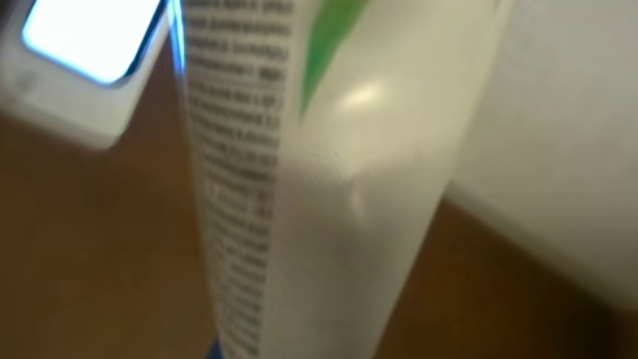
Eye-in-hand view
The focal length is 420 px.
Along the camera's viewing axis, the spot at <124, 135> is 34.1 cm out.
Along the camera's viewing axis, the spot at <177, 344> is 32.9 cm out.
Along the camera's viewing axis, the spot at <140, 298> is 32.1 cm out.
Along the camera's viewing axis, the spot at <36, 167> is 30.1 cm out.
Along the camera's viewing axis, the spot at <625, 170> is 42.5 cm out.
